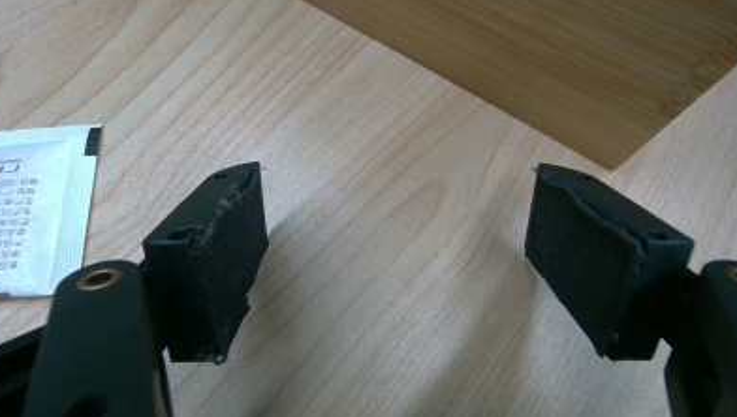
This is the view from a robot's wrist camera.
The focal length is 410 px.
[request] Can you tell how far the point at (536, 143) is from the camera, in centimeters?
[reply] about 12.1 cm
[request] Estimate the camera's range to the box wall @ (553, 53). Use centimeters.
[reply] about 10.2 cm
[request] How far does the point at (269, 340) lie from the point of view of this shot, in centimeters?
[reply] about 9.4 cm
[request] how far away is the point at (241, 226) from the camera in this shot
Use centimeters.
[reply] about 8.0 cm
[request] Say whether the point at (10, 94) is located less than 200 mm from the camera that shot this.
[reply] yes
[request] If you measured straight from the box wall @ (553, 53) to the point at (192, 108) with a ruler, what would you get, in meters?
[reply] about 0.101 m
